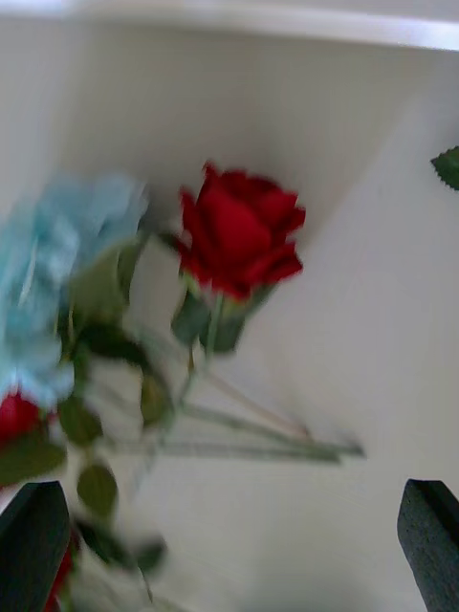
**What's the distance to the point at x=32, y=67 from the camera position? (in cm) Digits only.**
24.9

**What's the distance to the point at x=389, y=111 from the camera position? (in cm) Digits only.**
21.3

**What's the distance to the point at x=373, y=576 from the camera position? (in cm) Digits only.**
34.7

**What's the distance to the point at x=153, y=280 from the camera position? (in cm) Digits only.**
28.6

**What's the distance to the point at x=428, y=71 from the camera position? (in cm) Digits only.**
20.3

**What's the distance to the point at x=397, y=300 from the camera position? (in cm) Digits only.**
25.1

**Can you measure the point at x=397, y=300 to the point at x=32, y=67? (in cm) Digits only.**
29.1

